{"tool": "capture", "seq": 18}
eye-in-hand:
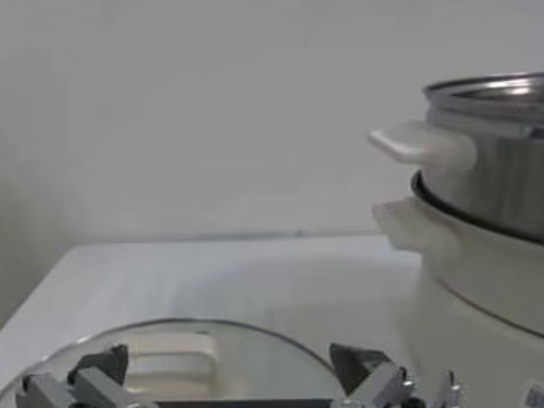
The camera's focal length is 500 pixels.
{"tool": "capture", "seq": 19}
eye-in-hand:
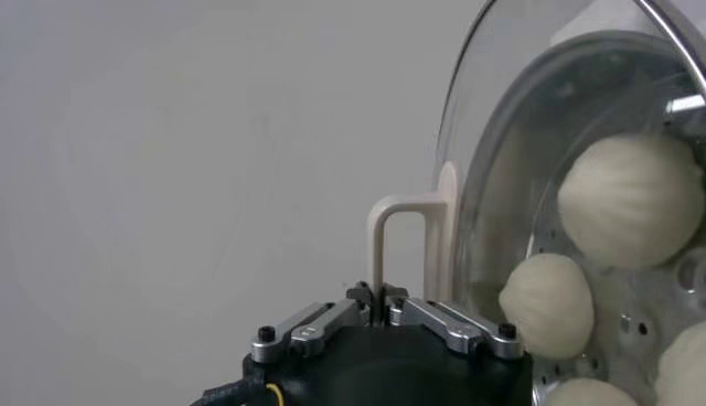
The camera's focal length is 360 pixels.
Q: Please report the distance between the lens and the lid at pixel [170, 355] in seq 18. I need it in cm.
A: Around 32.1 cm
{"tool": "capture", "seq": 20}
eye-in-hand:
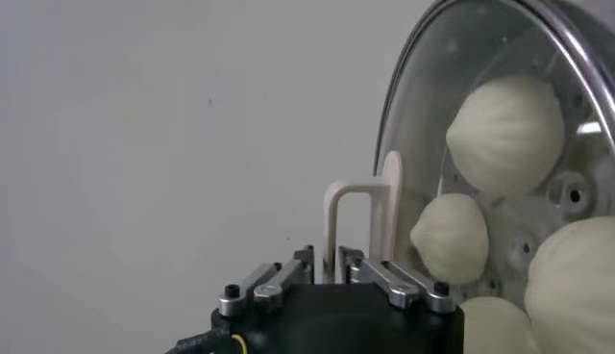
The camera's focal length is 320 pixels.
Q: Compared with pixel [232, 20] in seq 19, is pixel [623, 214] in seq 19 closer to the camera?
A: Yes
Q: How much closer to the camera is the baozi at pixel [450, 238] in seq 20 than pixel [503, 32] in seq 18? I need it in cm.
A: 41.7 cm
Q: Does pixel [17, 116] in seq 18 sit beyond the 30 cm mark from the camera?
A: Yes
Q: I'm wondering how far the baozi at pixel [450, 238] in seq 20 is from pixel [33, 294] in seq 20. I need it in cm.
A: Around 67.2 cm
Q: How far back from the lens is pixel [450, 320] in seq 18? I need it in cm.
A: Around 35.9 cm
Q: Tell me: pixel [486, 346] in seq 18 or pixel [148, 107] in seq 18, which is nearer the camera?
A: Pixel [486, 346] in seq 18
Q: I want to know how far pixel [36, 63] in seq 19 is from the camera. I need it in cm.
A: Around 52.4 cm
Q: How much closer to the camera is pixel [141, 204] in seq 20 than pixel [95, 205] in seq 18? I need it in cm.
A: 16.2 cm
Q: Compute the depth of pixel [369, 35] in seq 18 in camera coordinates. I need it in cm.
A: Around 65.5 cm
